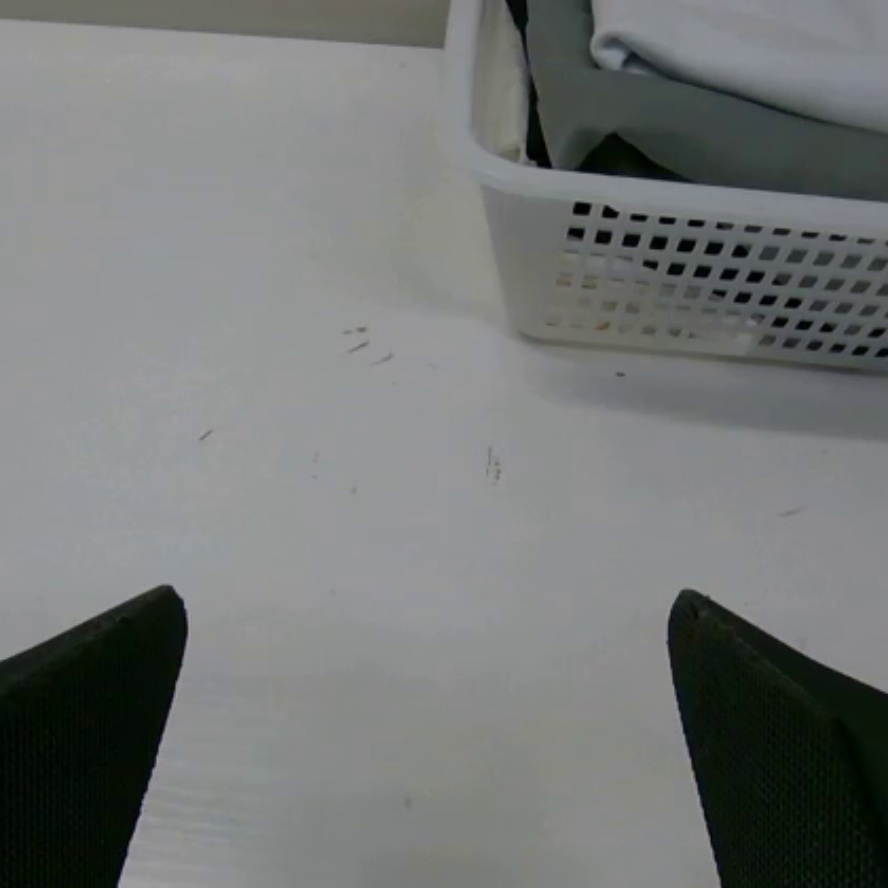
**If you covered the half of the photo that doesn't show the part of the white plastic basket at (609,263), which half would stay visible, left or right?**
right

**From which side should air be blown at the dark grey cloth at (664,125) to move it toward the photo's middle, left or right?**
right

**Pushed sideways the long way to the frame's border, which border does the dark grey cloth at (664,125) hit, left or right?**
left

